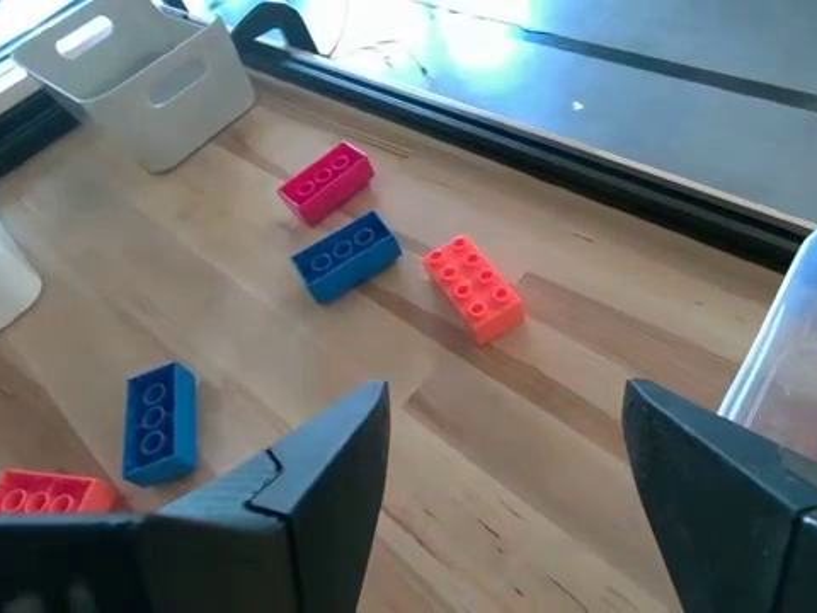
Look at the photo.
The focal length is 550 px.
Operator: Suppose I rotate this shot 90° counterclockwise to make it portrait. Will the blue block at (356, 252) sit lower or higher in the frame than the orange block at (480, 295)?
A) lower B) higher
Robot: A) lower
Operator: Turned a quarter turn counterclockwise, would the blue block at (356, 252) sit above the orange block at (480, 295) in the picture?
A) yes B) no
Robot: B) no
